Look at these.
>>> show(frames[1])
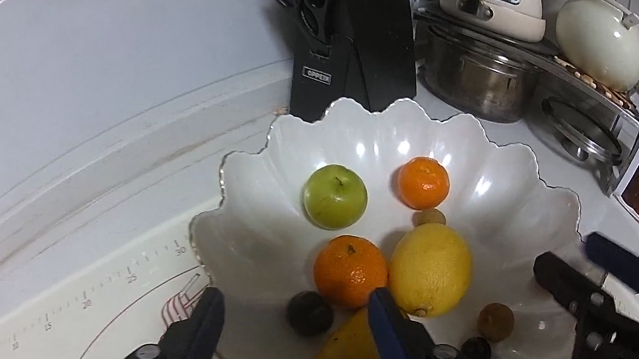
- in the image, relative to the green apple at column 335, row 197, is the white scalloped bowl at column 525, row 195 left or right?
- Right
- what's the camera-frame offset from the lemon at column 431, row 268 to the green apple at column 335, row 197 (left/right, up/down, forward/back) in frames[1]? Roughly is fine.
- 49 millimetres left, then 43 millimetres up, then 55 millimetres forward
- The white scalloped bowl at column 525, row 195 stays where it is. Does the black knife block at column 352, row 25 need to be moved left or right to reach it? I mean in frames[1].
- Right
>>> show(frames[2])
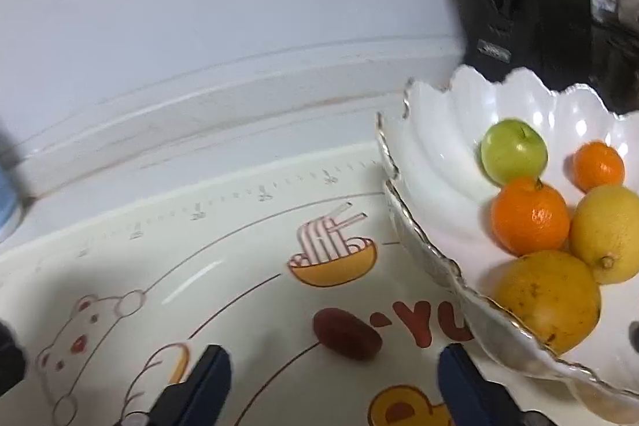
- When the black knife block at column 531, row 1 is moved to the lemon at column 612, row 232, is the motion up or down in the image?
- Down
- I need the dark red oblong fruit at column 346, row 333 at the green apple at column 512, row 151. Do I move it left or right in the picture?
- Right
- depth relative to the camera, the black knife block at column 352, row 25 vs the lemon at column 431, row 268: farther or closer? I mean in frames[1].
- Farther
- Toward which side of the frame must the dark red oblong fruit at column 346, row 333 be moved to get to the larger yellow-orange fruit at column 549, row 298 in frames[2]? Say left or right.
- Right
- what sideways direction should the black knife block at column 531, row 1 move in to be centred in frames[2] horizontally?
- Left
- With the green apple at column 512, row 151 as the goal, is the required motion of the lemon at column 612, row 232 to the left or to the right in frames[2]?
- Left
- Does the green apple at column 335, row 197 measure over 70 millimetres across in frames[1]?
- No
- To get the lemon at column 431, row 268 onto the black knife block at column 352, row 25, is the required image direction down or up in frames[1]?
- Up
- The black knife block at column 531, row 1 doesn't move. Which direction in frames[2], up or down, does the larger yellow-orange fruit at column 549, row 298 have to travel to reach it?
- Up
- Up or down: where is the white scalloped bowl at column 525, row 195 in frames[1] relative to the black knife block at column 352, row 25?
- Down
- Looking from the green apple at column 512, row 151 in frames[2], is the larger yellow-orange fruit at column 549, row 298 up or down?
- Down
